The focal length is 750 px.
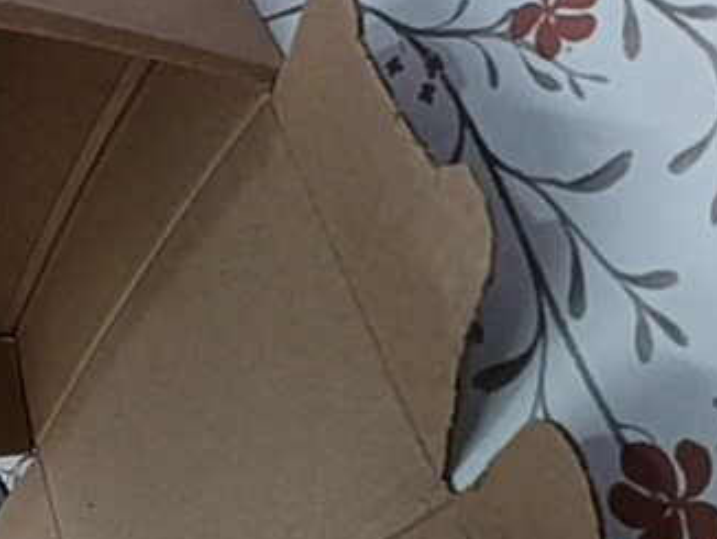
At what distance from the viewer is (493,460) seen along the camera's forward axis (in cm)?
10.9

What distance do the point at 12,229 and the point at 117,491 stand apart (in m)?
0.091

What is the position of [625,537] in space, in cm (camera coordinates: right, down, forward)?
(3.7, 3.7, 9.4)

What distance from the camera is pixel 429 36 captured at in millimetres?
127

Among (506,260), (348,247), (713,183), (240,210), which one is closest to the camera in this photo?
(713,183)

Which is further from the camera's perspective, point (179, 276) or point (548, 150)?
point (179, 276)

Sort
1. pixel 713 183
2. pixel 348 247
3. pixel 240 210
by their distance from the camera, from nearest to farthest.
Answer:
1. pixel 713 183
2. pixel 348 247
3. pixel 240 210

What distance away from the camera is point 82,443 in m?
0.220

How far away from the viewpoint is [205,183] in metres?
0.173

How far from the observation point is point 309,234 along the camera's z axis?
146mm

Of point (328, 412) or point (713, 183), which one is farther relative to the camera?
point (328, 412)

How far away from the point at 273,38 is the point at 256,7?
0.013 metres

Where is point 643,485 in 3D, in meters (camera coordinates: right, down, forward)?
(0.038, 0.029, 0.093)

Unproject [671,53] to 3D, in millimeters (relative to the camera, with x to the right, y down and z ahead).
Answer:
(42, -30, 94)

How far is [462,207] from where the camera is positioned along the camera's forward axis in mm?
97

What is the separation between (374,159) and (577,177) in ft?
0.104

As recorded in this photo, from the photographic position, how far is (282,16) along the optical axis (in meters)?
0.160

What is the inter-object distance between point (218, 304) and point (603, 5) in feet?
0.341

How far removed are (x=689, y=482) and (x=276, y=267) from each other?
0.092 meters

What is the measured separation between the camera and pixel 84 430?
21.9cm

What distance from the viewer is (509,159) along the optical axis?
0.114m

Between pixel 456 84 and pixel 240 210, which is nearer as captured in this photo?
pixel 456 84

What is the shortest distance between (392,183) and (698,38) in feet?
0.163
